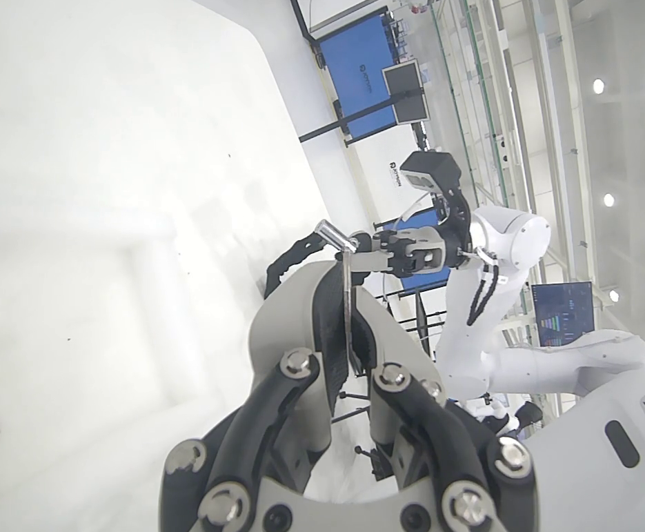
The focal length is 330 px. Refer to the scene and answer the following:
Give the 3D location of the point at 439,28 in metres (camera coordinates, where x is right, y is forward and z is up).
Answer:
(1.763, 4.979, 3.626)

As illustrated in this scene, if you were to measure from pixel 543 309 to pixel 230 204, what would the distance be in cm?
475.8

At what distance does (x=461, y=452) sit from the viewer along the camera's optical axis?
0.209 feet

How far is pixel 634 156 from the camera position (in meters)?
3.929

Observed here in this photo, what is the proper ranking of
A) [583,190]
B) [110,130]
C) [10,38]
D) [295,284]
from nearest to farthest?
[295,284], [10,38], [110,130], [583,190]

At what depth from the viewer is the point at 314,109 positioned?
12.297 ft

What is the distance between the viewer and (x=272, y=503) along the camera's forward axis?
6.0 cm

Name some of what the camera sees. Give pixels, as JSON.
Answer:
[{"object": "lock", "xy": [330, 231]}]

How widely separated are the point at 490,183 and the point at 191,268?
249.58 inches

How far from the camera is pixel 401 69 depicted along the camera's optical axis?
2352mm

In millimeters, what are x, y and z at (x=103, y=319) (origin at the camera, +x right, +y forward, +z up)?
(-151, 231, -36)

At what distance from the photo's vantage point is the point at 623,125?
396.2cm

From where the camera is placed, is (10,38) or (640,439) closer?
(10,38)

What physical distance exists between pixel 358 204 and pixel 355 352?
4.403 m

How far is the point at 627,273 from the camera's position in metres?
4.394

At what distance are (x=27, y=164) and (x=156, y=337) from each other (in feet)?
0.477

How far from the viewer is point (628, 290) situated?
14.524 ft

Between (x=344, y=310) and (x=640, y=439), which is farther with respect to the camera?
(x=640, y=439)
